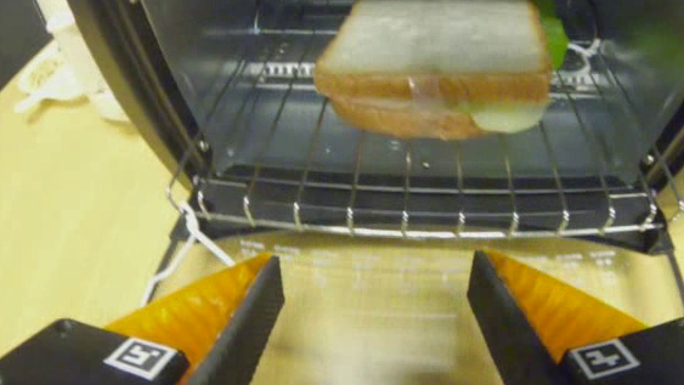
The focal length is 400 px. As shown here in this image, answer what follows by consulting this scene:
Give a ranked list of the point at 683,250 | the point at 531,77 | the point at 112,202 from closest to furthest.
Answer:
the point at 531,77
the point at 683,250
the point at 112,202

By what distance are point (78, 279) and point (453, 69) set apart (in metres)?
0.276

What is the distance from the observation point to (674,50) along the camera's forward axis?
0.118 m

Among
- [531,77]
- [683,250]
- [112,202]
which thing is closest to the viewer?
[531,77]

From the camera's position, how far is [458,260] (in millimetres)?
210

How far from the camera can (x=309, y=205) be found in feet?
0.633

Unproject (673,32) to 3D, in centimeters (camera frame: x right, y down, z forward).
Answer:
(14.6, -7.3, 11.6)

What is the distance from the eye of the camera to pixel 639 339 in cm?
7.1

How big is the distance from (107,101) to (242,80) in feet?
0.451

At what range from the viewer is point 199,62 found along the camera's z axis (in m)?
0.179

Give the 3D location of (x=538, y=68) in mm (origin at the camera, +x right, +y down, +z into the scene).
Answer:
(78, -54, 137)

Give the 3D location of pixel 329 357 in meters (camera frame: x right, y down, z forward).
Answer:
(-0.008, 0.097, 0.188)

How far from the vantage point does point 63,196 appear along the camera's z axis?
0.272 meters

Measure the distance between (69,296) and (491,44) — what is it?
31.0cm

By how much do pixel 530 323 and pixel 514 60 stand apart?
116mm

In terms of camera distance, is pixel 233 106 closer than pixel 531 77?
No

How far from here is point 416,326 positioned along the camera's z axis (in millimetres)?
192

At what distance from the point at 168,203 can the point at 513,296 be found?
0.745 ft

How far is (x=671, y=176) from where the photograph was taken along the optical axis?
144 mm

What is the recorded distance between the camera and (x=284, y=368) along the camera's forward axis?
0.186 meters

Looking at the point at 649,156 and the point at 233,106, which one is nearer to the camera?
the point at 649,156

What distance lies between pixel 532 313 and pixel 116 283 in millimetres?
238

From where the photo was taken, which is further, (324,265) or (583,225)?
(324,265)
